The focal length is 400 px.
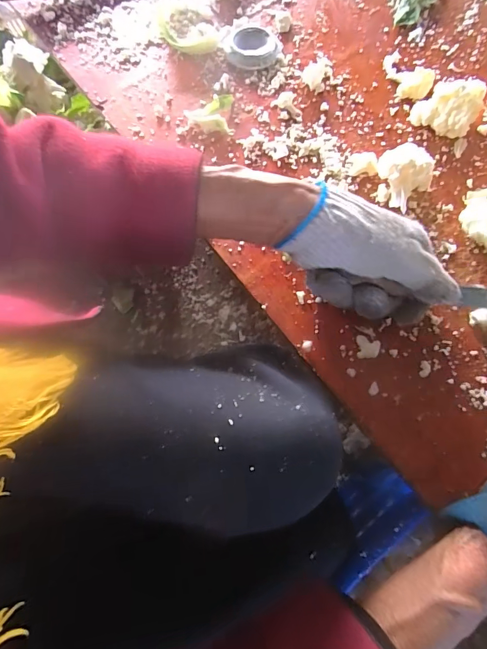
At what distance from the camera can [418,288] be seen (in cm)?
28.5

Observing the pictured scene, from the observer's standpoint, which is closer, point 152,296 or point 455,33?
point 455,33

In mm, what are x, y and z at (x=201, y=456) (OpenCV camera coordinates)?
(-23, 72, 221)

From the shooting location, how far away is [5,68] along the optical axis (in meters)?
0.588

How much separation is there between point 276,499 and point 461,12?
540 mm

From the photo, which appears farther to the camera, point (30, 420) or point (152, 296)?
point (152, 296)

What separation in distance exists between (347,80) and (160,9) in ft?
0.785

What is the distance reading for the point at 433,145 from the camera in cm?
38.4

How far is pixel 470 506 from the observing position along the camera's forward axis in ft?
0.837

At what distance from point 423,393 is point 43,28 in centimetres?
56.7

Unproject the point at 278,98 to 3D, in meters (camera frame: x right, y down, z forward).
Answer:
(0.037, -0.234, 0.397)

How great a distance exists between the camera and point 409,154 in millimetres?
332

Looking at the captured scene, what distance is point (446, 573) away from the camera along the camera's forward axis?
0.245 metres

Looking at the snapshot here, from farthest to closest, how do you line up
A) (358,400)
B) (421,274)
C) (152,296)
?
1. (152,296)
2. (358,400)
3. (421,274)

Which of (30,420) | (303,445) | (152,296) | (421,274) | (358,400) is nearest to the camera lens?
(30,420)

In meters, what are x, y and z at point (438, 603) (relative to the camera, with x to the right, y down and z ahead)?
(0.111, 0.159, 0.237)

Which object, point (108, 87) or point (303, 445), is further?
point (108, 87)

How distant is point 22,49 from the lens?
23.10 inches

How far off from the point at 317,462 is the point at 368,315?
0.130 metres

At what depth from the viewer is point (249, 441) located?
0.723ft

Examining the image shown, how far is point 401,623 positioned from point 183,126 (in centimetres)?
43.1

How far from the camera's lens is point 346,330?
0.332m

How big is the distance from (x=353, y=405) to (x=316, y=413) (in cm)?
8.8
